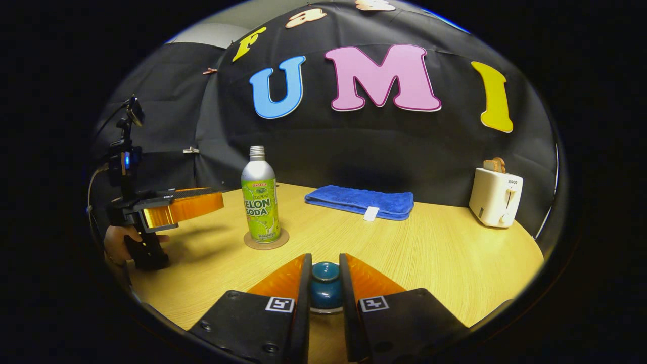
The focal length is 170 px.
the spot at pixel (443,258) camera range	21.9 centimetres.
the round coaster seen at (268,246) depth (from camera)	28.7 centimetres.
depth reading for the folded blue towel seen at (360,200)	52.7 centimetres.
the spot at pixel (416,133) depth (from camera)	46.1 centimetres.
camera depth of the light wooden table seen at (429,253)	24.6 centimetres.
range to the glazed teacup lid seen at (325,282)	9.8 centimetres.
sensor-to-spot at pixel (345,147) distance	60.9 centimetres.
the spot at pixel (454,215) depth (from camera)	39.7 centimetres.
